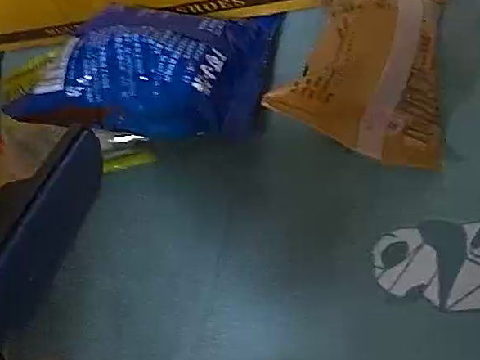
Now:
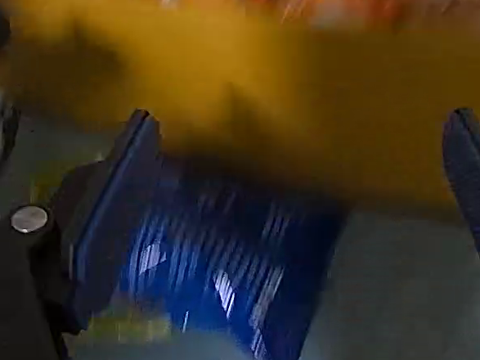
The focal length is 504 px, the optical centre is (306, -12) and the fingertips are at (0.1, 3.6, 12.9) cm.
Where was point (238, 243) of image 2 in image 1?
[173, 34]
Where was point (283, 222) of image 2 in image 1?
[220, 22]
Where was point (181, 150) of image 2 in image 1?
[124, 1]
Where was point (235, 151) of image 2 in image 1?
out of view
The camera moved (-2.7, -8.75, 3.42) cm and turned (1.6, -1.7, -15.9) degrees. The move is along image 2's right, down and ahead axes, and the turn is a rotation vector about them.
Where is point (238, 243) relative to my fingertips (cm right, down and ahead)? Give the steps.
In image 1: (173, 34)
Lens distortion: too large to triangulate
Depth by eye ≈ 17.2 cm
Right of the camera ≈ -2.6 cm
Down from the camera ≈ 9.7 cm
Offset = (right, down, depth) − fingertips = (-2.6, 9.7, 17.2) − (0.1, 3.6, 12.9) = (-2.7, 6.1, 4.3) cm
Would the fingertips close on that exact spot? no
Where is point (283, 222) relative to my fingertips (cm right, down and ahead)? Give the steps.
In image 1: (220, 22)
Lens distortion: too large to triangulate
Depth by eye ≈ 19.6 cm
Right of the camera ≈ -1.0 cm
Down from the camera ≈ 9.9 cm
Offset = (right, down, depth) − fingertips = (-1.0, 9.9, 19.6) − (0.1, 3.6, 12.9) = (-1.1, 6.3, 6.7) cm
Would the fingertips close on that exact spot? no
